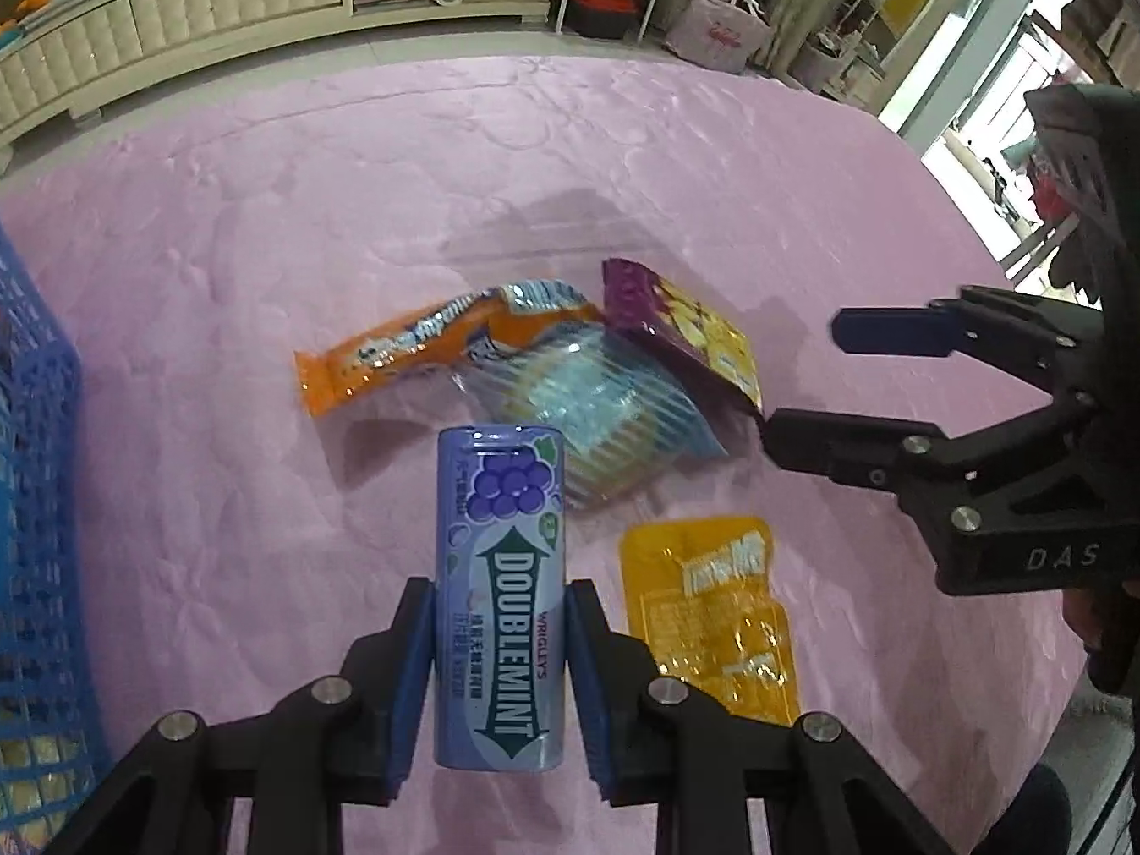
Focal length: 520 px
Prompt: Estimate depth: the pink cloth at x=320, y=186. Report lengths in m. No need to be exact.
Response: About 0.22 metres

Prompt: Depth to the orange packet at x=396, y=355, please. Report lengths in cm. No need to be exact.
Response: About 16 centimetres

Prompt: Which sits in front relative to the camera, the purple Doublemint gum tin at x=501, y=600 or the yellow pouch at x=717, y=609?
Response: The purple Doublemint gum tin

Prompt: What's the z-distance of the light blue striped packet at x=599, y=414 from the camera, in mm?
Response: About 160 millimetres

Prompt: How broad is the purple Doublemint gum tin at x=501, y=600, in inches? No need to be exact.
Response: About 1 inch

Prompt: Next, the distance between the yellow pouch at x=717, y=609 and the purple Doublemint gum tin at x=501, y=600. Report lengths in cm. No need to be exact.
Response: About 10 centimetres

